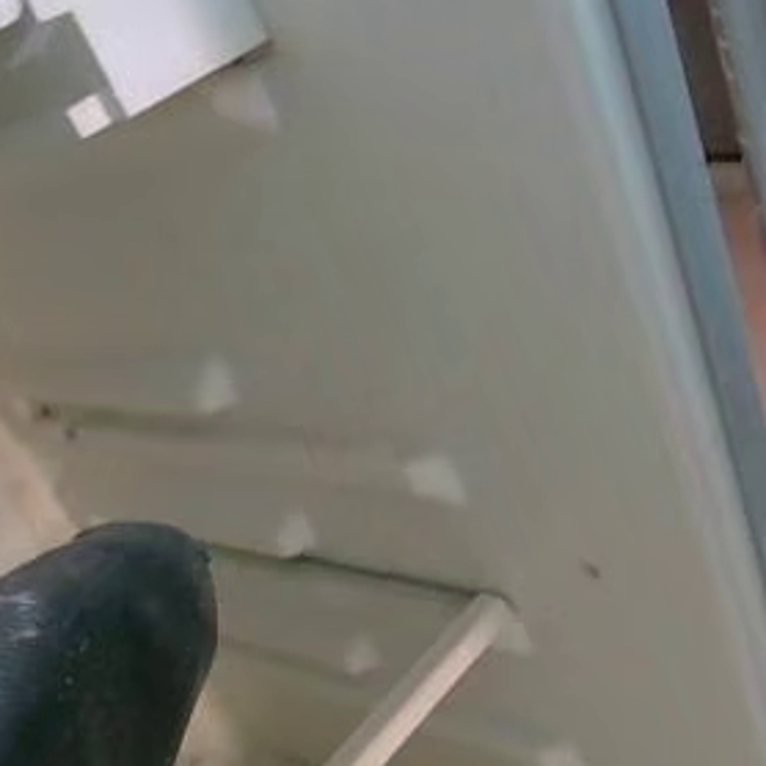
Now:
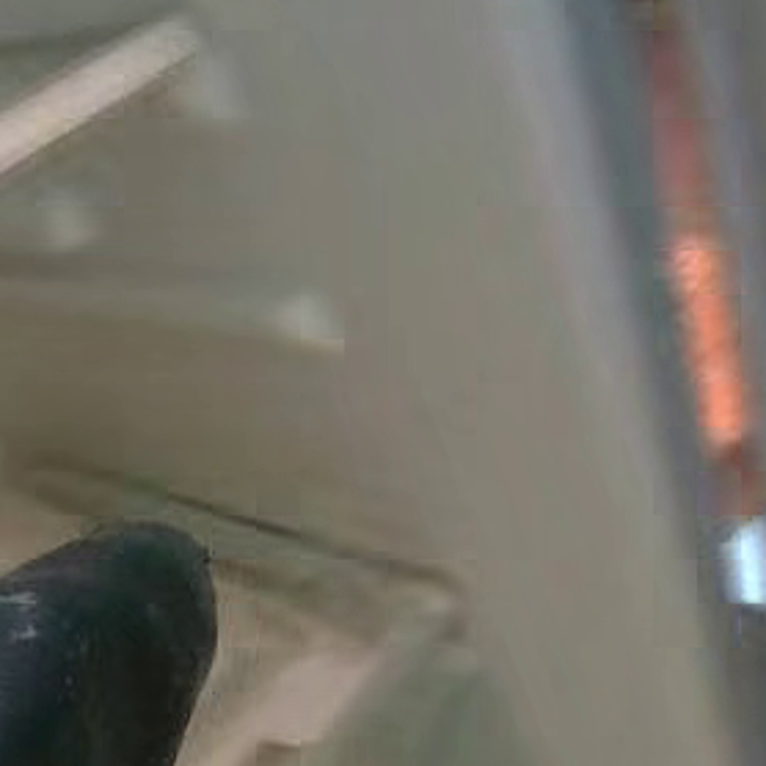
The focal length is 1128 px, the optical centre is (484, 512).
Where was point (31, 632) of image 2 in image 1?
on the gripper
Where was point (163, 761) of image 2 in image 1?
on the gripper
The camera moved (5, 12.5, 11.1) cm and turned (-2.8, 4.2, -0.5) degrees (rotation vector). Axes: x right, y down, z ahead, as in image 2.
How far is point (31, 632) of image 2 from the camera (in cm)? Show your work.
Same point in image 1: it moves with the camera, so can't triangulate
Depth ≈ 7.0 cm
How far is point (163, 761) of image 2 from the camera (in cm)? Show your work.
Same point in image 1: it moves with the camera, so can't triangulate
Depth ≈ 9.0 cm
